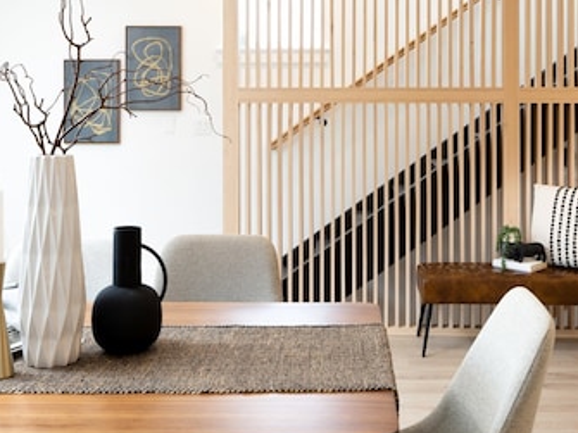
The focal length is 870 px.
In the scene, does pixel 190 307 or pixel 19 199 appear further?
pixel 19 199

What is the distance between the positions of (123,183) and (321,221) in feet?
6.29

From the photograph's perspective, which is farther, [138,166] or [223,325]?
[138,166]

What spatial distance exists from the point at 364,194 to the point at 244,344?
2932mm

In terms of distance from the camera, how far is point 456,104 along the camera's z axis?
494 cm

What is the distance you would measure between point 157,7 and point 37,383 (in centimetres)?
474

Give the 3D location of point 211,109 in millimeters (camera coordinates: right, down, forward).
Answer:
(-559, -771, 6204)

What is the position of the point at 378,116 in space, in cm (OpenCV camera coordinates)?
(52, -58, 498)

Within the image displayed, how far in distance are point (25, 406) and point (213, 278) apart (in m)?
1.33

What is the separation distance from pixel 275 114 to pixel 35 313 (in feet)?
11.8

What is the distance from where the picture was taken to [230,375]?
1.83m

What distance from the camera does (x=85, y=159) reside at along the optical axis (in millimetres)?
6269

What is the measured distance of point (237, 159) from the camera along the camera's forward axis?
16.2ft

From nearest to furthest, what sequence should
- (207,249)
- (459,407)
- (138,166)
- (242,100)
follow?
(459,407) < (207,249) < (242,100) < (138,166)

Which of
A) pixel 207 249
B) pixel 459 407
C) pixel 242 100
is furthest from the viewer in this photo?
pixel 242 100

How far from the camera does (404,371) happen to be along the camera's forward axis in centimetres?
431

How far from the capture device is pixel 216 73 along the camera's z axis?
20.2ft

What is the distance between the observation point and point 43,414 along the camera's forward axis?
5.21 ft

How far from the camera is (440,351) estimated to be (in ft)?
15.4

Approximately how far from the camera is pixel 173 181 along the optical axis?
6.27 m

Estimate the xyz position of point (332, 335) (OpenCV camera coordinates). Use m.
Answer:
(0.11, 0.30, 2.18)

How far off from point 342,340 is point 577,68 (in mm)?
3410

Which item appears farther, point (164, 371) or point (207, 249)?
point (207, 249)
